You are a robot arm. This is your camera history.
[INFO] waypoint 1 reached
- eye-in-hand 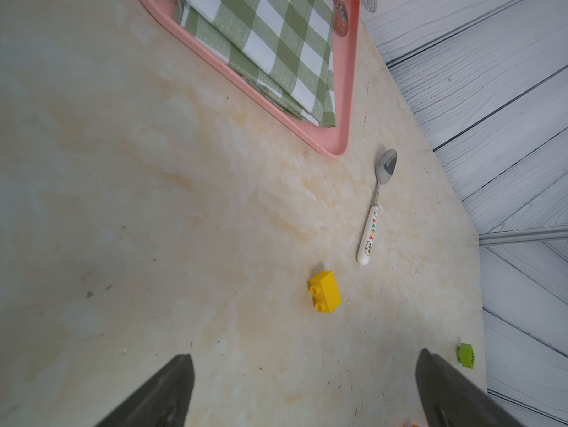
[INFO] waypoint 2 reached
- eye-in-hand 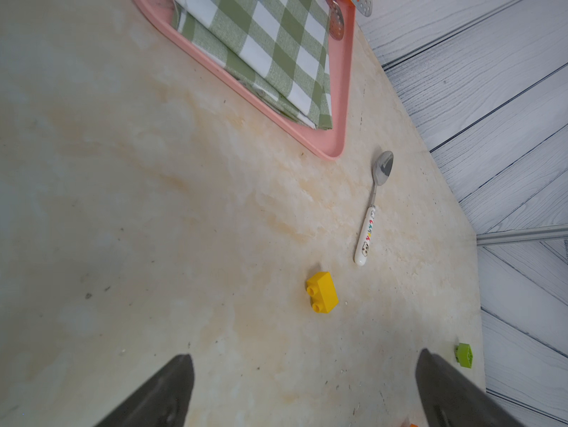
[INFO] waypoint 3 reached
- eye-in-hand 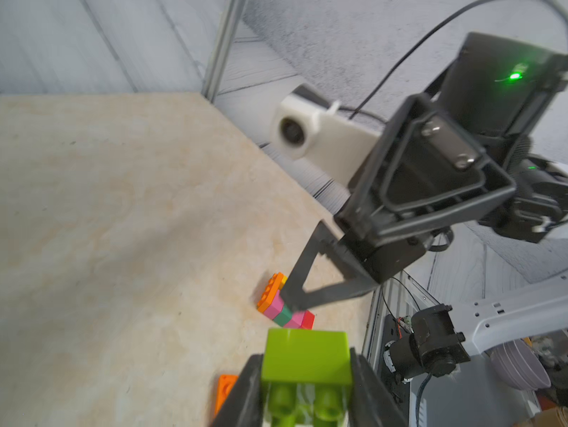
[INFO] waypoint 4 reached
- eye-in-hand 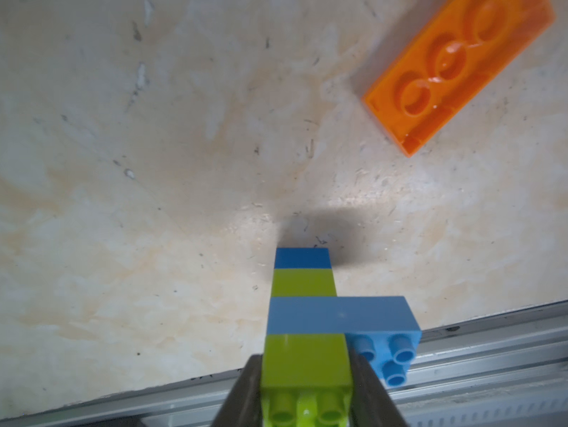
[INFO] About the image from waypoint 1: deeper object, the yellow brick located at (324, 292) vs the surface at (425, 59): The surface at (425, 59)
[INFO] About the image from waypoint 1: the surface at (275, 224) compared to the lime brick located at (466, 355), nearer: The surface at (275, 224)
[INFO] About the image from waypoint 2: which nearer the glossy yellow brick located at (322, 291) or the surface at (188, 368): The surface at (188, 368)
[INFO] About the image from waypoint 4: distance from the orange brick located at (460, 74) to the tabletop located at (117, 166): 5.9 inches
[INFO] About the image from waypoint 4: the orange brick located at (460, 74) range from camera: 3.4 inches
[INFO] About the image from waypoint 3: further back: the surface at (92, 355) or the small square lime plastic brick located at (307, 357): The surface at (92, 355)
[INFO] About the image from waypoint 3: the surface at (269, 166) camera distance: 27.1 inches
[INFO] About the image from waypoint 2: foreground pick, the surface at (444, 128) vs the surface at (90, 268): The surface at (90, 268)
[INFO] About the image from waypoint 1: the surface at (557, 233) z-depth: 24.7 inches
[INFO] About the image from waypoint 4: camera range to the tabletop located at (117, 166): 4.7 inches
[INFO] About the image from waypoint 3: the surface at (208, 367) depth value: 11.6 inches
